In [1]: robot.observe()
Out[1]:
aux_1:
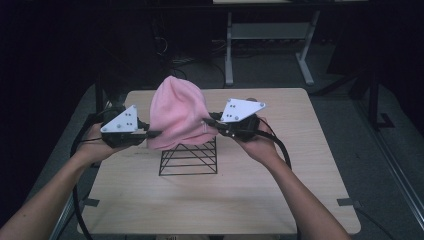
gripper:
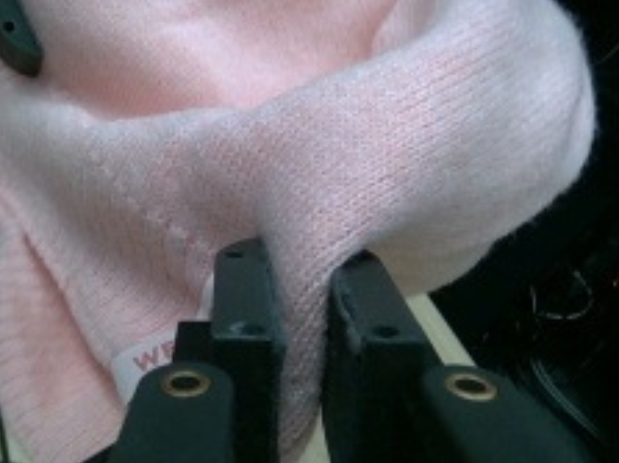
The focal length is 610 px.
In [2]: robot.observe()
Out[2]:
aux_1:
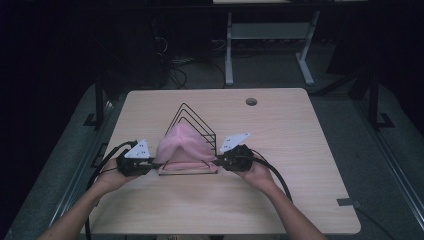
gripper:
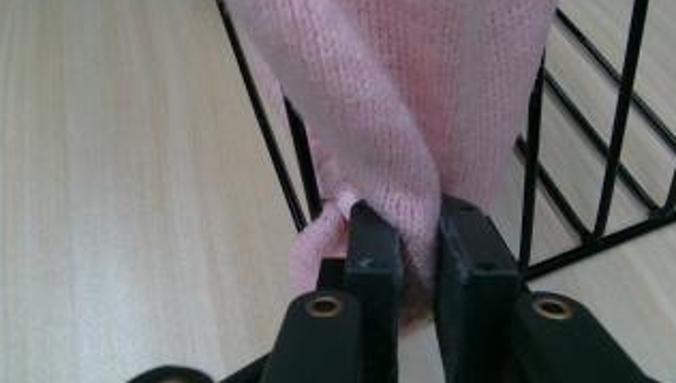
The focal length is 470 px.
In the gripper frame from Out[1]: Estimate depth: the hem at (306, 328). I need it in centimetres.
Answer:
That's 9.4 centimetres.
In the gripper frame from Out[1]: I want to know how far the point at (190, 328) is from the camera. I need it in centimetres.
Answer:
Close to 8.7 centimetres.
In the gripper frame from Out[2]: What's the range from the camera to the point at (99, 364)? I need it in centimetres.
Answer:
About 14.5 centimetres from the camera.
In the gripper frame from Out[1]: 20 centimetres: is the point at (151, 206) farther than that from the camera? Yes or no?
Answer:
no
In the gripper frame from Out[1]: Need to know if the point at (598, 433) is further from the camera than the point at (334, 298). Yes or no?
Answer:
yes
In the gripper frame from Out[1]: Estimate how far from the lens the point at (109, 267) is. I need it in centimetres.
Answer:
I'd estimate 15.0 centimetres.
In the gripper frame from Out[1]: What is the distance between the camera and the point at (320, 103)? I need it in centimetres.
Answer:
It's 9.9 centimetres away.
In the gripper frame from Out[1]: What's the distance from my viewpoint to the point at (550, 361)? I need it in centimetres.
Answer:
About 180.9 centimetres.
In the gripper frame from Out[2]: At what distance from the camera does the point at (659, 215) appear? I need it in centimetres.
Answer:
16.8 centimetres, roughly.
